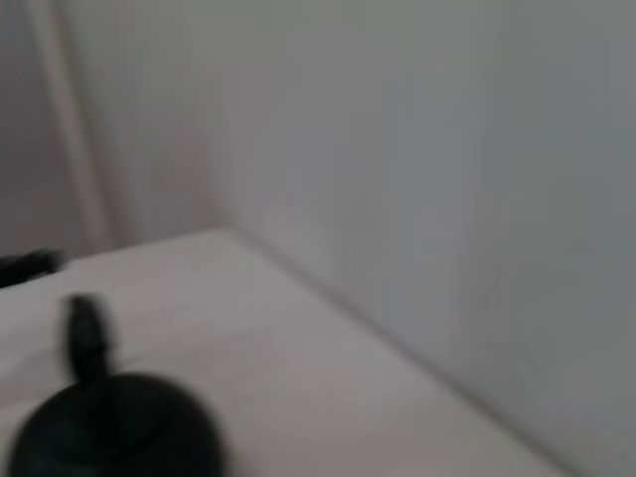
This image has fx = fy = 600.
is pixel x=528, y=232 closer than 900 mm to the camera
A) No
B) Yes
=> B)
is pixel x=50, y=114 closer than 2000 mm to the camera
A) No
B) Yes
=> B)
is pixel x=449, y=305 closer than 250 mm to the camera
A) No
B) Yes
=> A)
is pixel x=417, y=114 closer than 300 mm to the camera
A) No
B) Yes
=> A)
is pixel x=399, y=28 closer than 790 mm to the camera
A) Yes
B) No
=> A)
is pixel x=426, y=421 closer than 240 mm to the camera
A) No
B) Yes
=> A)
